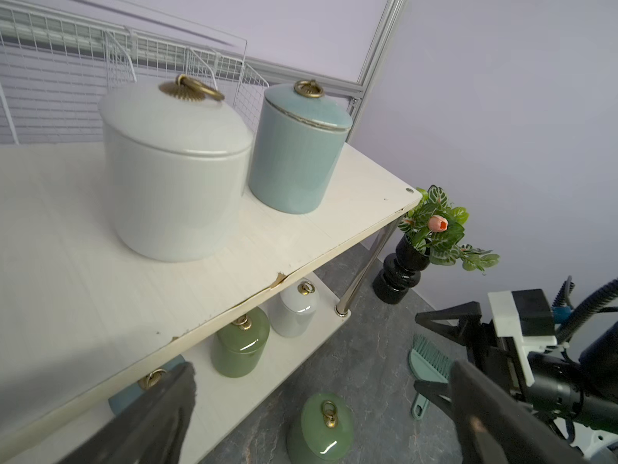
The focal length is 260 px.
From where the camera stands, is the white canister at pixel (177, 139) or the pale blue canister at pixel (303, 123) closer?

white canister

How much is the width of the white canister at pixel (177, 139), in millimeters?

73

